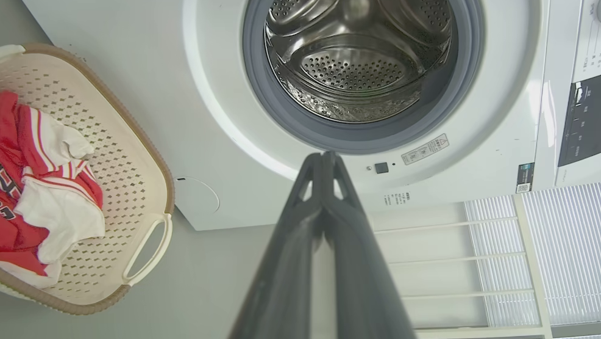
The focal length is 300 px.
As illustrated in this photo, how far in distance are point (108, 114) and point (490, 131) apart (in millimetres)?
579

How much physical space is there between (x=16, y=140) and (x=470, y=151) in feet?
2.146

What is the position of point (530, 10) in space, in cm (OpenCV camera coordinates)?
(28.6, -19.7, 32.8)

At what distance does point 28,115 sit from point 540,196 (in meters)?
2.225

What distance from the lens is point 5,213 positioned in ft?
1.265

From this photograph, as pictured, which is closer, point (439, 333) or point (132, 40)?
point (132, 40)

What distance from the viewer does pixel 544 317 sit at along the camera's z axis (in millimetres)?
1575

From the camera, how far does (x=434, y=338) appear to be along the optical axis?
1.820 meters

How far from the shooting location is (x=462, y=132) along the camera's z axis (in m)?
0.464

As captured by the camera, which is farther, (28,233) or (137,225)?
(137,225)

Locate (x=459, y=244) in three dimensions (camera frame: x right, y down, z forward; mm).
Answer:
(1016, 485, 1882)

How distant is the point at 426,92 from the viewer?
459mm

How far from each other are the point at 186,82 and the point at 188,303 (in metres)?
0.517

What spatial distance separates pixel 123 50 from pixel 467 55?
1.677 ft

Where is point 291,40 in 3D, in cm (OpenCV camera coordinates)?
(-2.7, -35.0, 79.6)

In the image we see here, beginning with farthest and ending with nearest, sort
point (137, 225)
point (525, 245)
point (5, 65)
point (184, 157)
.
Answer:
point (525, 245) > point (184, 157) > point (137, 225) > point (5, 65)

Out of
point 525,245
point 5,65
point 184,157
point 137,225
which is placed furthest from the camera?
point 525,245

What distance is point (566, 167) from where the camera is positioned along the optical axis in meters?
0.466

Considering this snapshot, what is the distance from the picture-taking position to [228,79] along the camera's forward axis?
0.483 m

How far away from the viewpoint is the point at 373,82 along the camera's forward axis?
838mm

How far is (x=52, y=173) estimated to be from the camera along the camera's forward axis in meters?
0.438

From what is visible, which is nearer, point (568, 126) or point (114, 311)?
point (568, 126)

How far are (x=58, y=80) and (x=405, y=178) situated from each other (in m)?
0.551
